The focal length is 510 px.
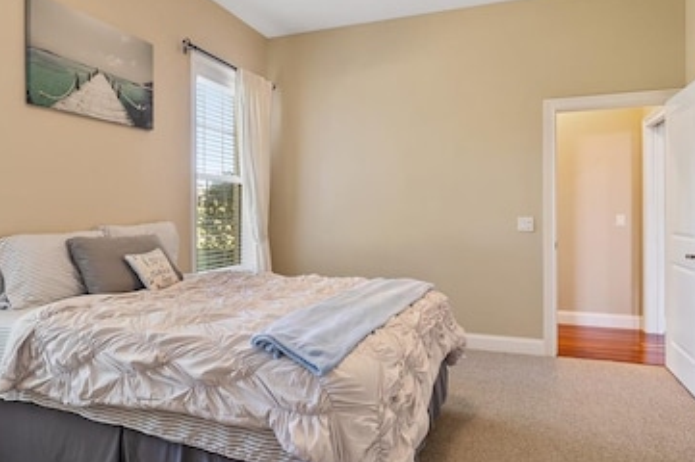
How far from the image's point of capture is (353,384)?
1.58m

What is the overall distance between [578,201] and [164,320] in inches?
182

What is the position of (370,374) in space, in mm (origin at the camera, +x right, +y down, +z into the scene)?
(71, 457, 1645)

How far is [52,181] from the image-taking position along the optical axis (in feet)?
8.96

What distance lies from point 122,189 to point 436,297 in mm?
2076

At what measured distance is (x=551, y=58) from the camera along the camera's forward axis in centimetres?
413

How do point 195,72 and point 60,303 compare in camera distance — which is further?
point 195,72

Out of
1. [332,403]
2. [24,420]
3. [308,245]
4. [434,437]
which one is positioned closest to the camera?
[332,403]

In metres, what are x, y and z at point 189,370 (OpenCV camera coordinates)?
(-0.55, 0.48, 1.75)

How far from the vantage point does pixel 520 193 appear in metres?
4.24

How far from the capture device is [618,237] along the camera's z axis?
17.1 ft

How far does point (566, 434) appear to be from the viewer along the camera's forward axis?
109 inches

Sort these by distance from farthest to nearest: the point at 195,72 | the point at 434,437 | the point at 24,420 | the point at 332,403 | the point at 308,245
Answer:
the point at 308,245
the point at 195,72
the point at 434,437
the point at 24,420
the point at 332,403

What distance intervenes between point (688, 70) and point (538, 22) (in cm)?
116

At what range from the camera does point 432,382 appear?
2304mm

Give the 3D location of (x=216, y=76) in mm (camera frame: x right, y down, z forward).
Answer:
(-1106, -1310, 4186)

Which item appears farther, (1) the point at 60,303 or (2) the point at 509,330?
(2) the point at 509,330

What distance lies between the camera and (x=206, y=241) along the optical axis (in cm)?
418

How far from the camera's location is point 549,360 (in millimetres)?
4082

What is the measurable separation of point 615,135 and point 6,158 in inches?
205

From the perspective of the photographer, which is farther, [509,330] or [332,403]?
[509,330]

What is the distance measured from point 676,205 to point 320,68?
3150 mm

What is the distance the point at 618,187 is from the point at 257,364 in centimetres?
471
